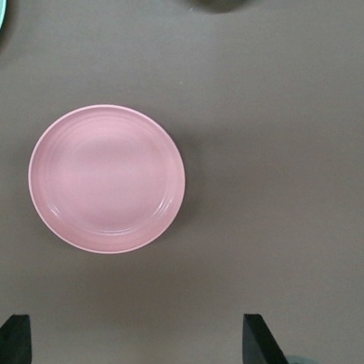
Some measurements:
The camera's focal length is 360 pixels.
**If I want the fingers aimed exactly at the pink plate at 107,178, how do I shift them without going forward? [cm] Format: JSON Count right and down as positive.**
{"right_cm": -6.2, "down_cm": -4.4}

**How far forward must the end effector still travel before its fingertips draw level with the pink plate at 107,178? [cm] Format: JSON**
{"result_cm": 32.2}

